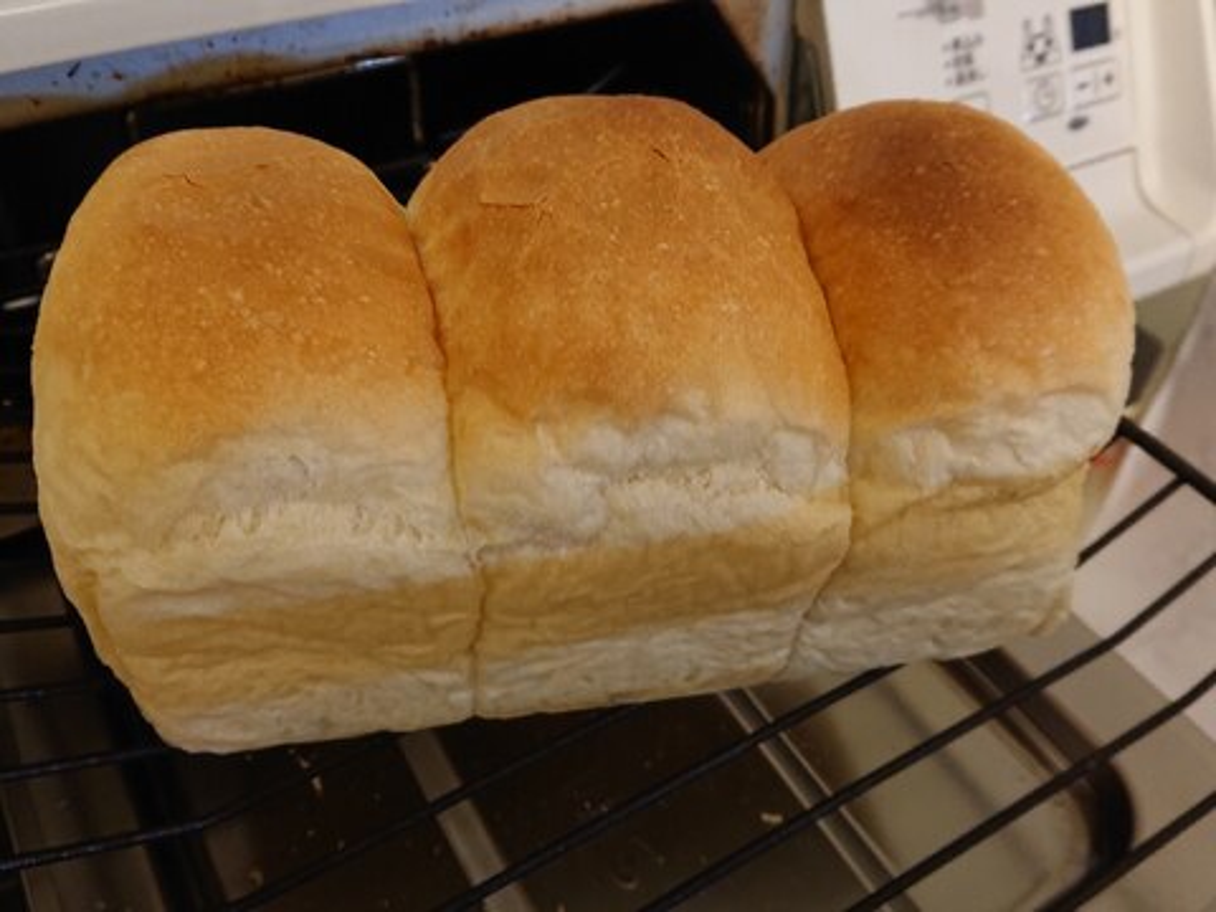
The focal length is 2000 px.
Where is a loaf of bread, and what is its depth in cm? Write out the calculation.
Position in the image: (566, 409)
Opposite edges: (41, 462), (1128, 355)
Size in the image = sqrt((1128 - 41)^2 + (462 - 355)^2) = 1092 px
Real size ≈ 19.5 cm
Depth = focal length * real size / size in the image = 2000 * 19.5 / 1092 = 35.7 cm
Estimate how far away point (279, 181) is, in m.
0.36
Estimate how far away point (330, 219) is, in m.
0.36
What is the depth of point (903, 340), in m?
0.36
